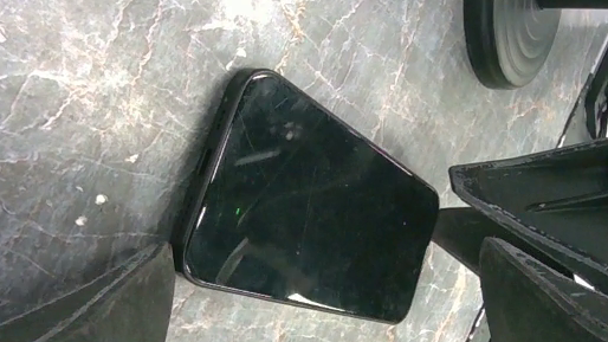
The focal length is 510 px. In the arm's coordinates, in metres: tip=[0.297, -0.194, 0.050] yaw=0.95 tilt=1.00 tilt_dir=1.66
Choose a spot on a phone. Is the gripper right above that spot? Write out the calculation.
Phone: at (309, 219)
Going straight down, the gripper lands at: (257, 222)
Gap right in the image ≈ 0.025 m
Gap up in the image ≈ -0.006 m
Image right, in the arm's axes = (cos(yaw), sin(yaw)) = (cos(0.95), sin(0.95)) = (0.582, 0.813)
Image up, in the arm's axes = (-sin(yaw), cos(yaw)) = (-0.813, 0.582)
Move = gap right × image right + gap up × image up = 0.025 × (0.582, 0.813) + (-0.006) × (-0.813, 0.582) = (0.019, 0.017) m
New position = tip + move = (0.297, -0.194) + (0.019, 0.017) = (0.316, -0.177) m
Distance to move = √(0.019² + 0.017²) = 0.025 m
Lined up (within 0.02 m)? 0.025 ≥ 0.02, so no
